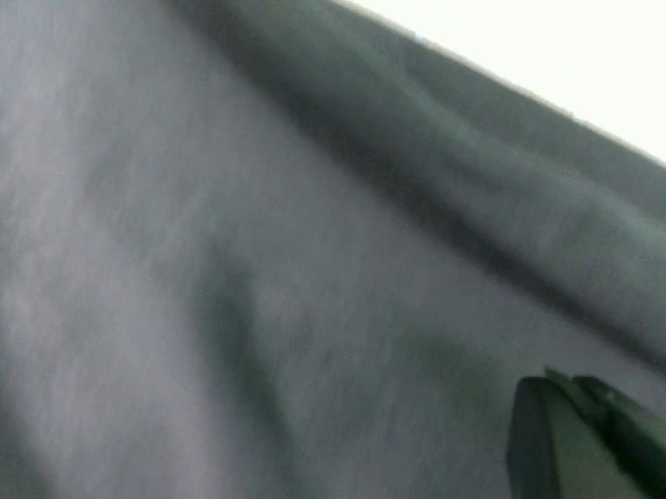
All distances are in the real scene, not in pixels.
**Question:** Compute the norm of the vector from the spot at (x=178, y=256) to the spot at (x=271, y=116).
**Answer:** It's about 4.6 centimeters.

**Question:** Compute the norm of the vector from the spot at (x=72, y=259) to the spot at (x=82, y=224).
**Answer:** It's about 1.0 centimeters.

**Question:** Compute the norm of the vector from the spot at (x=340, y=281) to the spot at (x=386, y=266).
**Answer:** It's about 1.3 centimeters.

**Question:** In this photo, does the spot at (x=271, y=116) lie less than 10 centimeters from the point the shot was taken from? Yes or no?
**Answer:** no

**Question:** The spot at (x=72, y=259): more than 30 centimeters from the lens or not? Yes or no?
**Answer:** no

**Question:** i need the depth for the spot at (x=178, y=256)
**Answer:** 16.8 centimeters, roughly.

